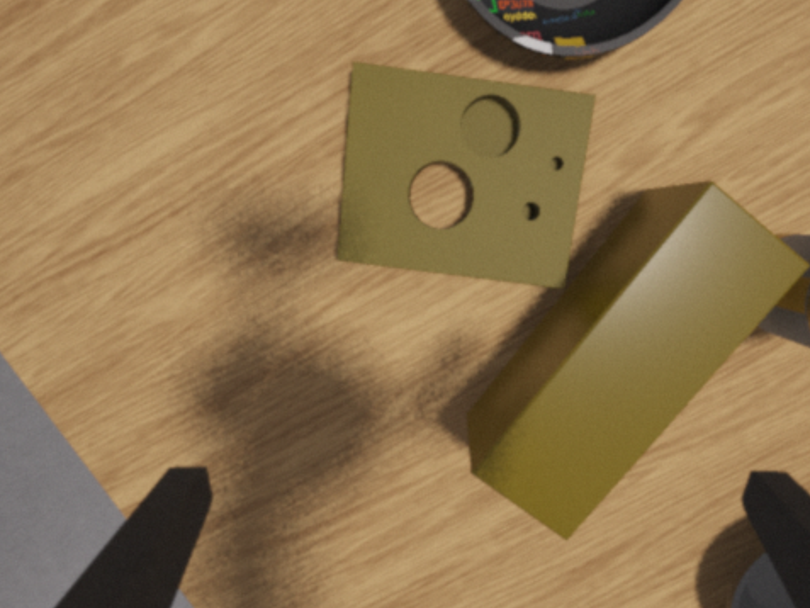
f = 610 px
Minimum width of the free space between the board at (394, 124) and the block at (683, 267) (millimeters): 5 millimeters
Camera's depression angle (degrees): 81°
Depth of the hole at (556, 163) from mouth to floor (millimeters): 10 millimeters
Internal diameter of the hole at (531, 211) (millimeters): 9 millimeters
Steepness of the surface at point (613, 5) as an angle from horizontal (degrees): 30°
